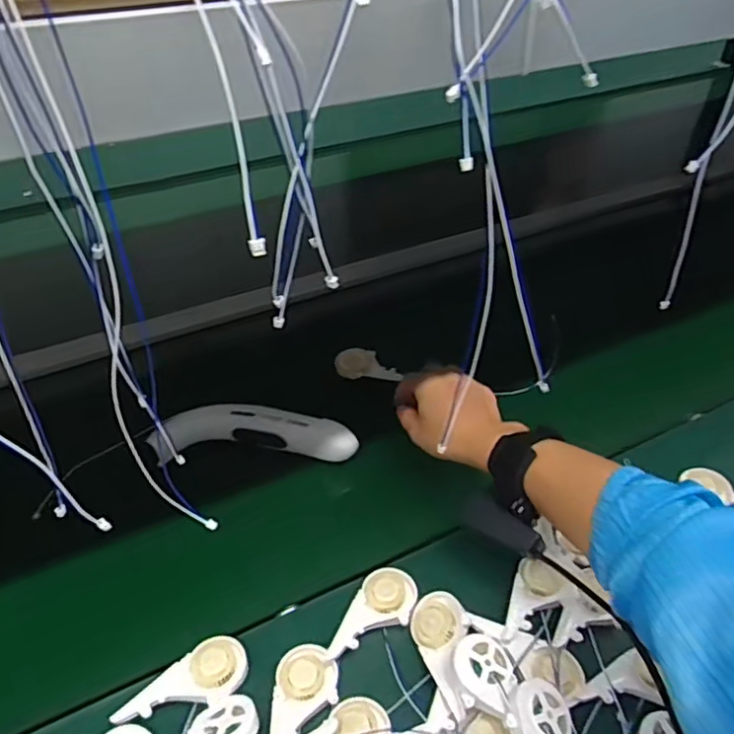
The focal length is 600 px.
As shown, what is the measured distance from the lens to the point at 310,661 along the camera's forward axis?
45.0 cm

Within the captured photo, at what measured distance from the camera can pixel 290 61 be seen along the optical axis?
20.6 centimetres

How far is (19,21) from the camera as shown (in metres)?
0.18

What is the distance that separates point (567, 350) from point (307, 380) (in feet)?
1.32

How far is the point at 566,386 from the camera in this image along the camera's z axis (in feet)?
2.96

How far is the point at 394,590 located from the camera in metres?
0.49

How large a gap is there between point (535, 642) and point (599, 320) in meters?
0.50

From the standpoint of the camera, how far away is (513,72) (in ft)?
0.91

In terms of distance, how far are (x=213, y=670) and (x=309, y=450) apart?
220 mm

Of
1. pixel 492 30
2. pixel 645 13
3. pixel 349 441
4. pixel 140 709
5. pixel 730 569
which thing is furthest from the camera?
pixel 349 441

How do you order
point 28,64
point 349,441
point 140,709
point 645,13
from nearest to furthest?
point 28,64
point 645,13
point 140,709
point 349,441

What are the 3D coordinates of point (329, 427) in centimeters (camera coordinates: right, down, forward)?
(-3.8, 6.0, 59.6)

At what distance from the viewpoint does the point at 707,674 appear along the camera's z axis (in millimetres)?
298

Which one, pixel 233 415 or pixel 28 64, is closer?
pixel 28 64

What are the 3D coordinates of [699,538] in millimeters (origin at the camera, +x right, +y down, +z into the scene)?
(193, 99, 347)

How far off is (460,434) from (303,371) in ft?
0.86

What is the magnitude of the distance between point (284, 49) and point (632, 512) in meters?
0.33

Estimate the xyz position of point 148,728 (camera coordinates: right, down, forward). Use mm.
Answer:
(-152, 251, 416)

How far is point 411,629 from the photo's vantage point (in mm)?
472

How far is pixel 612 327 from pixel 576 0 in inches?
20.21

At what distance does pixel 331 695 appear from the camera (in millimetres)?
434

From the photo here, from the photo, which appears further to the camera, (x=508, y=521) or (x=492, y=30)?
(x=508, y=521)

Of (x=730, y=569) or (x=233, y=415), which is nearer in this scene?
(x=730, y=569)
